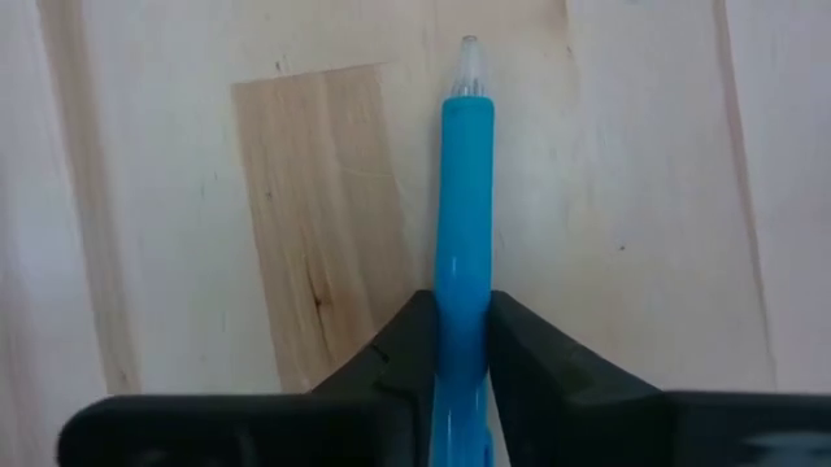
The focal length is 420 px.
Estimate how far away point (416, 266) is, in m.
0.102
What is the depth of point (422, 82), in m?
0.101
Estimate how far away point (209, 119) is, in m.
0.098
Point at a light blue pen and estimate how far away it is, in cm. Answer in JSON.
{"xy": [462, 241], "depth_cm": 9.4}
